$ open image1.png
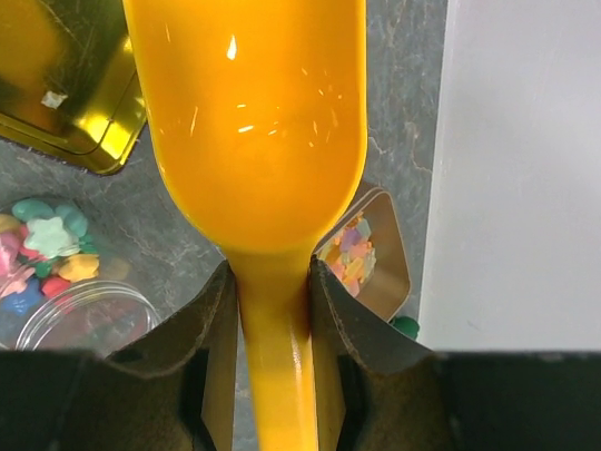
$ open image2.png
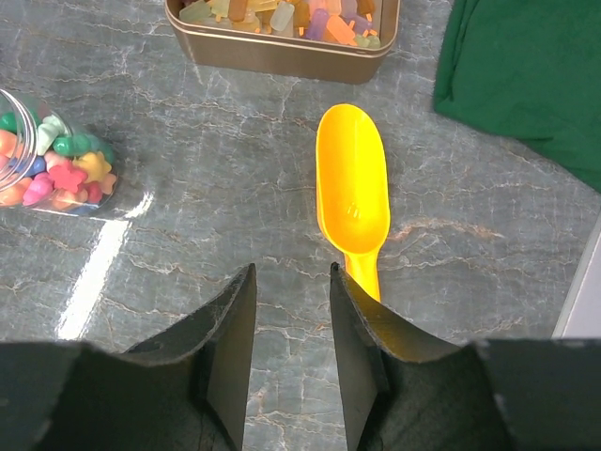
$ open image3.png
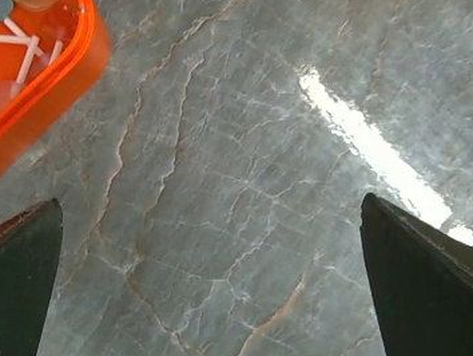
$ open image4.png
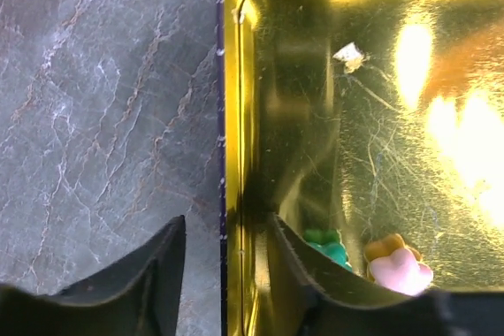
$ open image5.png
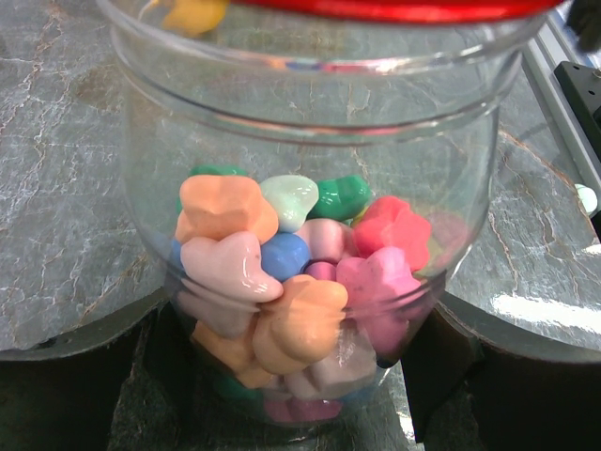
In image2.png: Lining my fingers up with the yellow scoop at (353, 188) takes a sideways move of 1.9 inches right.
